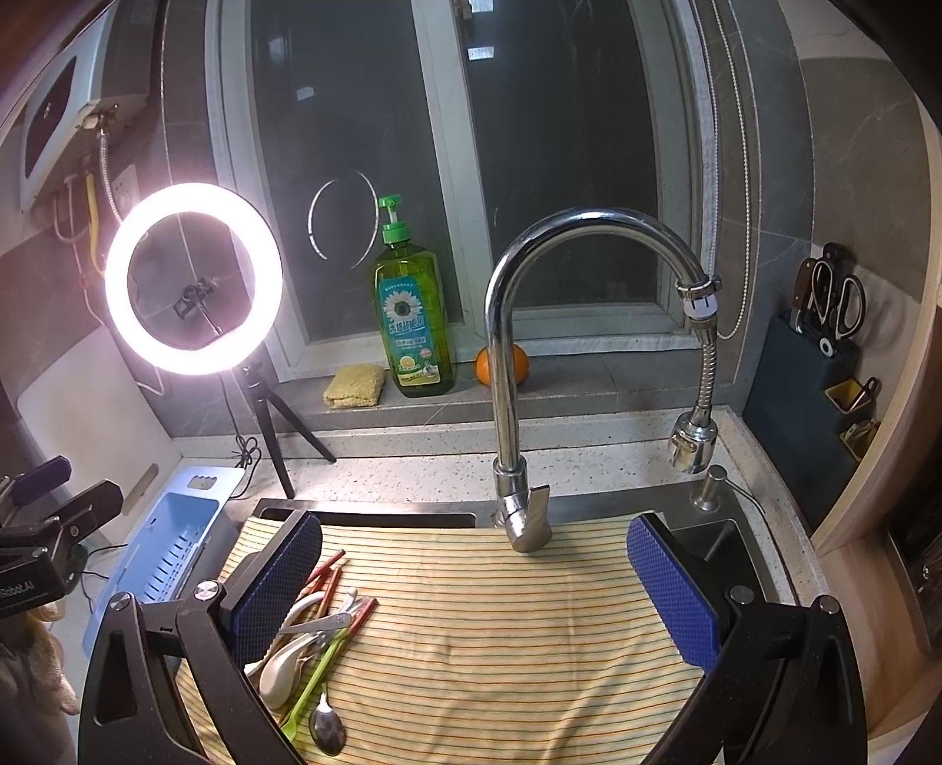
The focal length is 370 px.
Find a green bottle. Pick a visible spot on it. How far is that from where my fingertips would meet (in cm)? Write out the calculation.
Where the fingertips would meet: at (476, 510), depth ≈ 12.9 cm
Green bottle: at (407, 282), depth ≈ 43.0 cm
Forward = object depth − fingertip depth = 43.0 − 12.9 = 30.1 cm
Right of the fingertips ≈ -8.4 cm
Down from the fingertips ≈ -19.5 cm
Straight-line distance = √(forward² + right² + down²) = √(30.1² + (-8.4)² + (-19.5)²) = 36.8 cm
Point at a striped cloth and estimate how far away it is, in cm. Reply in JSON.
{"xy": [488, 654], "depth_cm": 27.0}
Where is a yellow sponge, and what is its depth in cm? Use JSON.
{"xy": [358, 383], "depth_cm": 54.2}
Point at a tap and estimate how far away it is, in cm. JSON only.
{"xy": [698, 296], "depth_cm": 22.7}
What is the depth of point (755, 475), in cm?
38.8
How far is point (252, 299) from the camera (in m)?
0.384
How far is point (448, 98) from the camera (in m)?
0.367
